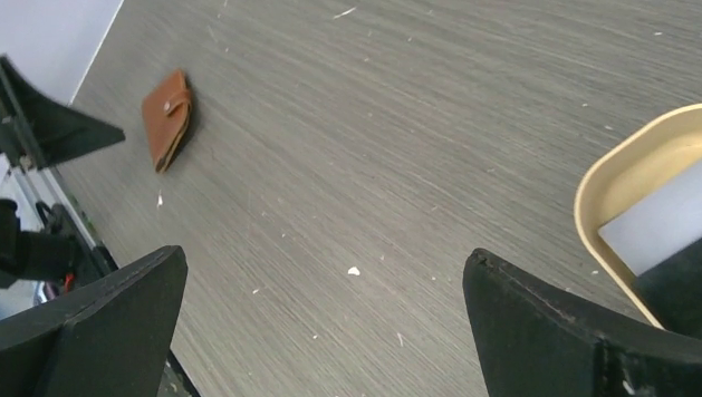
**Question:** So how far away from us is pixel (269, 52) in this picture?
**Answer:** 19.6 inches

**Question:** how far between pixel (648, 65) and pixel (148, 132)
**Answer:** 19.8 inches

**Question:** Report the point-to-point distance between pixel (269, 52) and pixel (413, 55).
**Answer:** 6.8 inches

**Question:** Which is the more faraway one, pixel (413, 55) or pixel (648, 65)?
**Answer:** pixel (413, 55)

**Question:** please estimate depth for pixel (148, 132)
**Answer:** 22.4 inches

